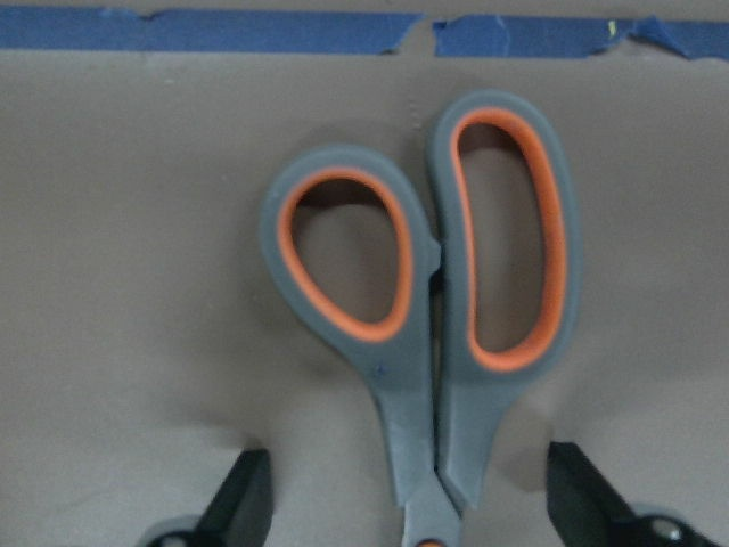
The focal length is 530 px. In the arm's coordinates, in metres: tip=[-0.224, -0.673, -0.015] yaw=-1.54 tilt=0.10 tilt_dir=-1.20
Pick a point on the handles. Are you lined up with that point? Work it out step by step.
Handles: pixel (412, 433)
Where the gripper would land: (405, 464)
Offset right in the picture ≈ -0.001 m
Offset up in the picture ≈ 0.019 m
Picture right, in the arm's axes = (cos(yaw), sin(yaw)) = (cos(-1.54), sin(-1.54)) = (0.031, -1.000)
Picture up, in the arm's axes = (-sin(yaw), cos(yaw)) = (1.000, 0.031)
Move = offset right * picture right + offset up * picture up = -0.001 * (0.031, -1.000) + 0.019 * (1.000, 0.031) = (0.019, 0.002) m
New position = tip + move = (-0.224, -0.673) + (0.019, 0.002) = (-0.205, -0.671) m
Length of the move = sqrt(0.019^2 + 0.002^2) = 0.019 m
Lined up (within 0.02 m)? 0.019 < 0.02, so yes
